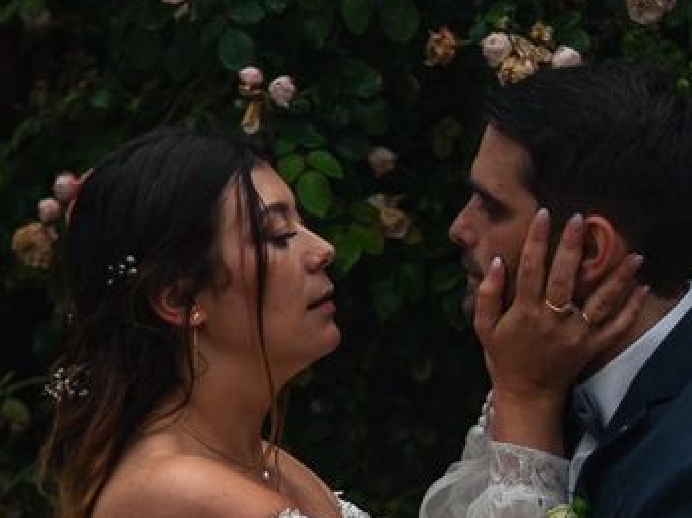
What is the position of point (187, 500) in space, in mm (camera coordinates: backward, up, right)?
(-2927, -274, -180)

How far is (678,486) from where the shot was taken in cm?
265

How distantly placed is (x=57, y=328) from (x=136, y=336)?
1301 mm

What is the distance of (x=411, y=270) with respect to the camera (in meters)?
4.00

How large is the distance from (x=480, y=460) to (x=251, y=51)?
1.07 metres

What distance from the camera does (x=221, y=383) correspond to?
310 cm

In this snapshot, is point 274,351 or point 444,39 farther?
point 444,39

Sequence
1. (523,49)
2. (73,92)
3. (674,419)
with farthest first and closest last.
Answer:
1. (73,92)
2. (523,49)
3. (674,419)

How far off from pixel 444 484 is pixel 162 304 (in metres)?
0.40

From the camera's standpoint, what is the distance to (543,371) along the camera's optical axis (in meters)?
2.82

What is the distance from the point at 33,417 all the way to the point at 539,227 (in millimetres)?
2068

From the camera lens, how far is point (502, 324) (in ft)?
9.25

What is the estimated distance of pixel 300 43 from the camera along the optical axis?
4019 mm

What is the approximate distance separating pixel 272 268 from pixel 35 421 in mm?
1734

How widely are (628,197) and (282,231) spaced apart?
502 millimetres

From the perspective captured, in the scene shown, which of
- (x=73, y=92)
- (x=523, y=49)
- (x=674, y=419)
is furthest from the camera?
(x=73, y=92)

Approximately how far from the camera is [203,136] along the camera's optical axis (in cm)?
313

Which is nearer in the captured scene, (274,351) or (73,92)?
(274,351)

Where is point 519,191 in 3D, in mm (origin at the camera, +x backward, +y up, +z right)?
(-2845, 75, 191)

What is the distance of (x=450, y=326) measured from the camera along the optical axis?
418 centimetres

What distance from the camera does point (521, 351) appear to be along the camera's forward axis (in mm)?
2815

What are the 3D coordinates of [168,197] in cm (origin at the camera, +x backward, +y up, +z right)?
(-307, 7, -21)

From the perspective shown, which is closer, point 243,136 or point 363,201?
point 243,136
